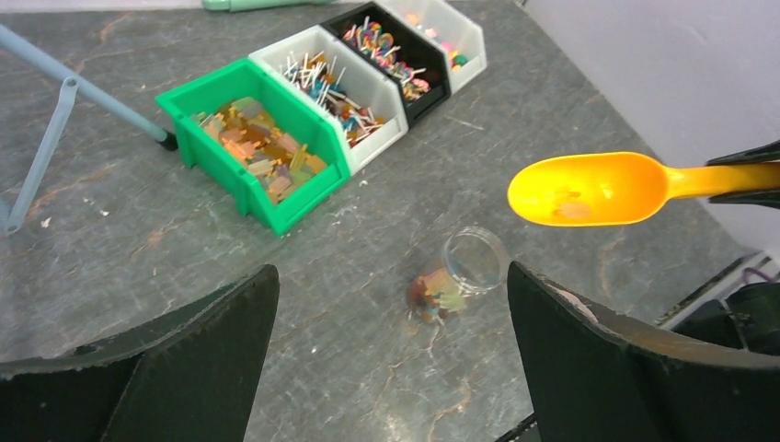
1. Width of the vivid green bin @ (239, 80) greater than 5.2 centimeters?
Yes.
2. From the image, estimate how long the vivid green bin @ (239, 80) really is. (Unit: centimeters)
About 18.5 centimeters, I think.
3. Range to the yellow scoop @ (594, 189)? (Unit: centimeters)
33.4 centimeters, roughly.
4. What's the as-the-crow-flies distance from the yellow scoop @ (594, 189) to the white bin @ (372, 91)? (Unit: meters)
That's roughly 0.318 meters.
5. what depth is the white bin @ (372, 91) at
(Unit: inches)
About 21.0 inches.
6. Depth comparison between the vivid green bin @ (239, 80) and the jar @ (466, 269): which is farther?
Farther: the vivid green bin
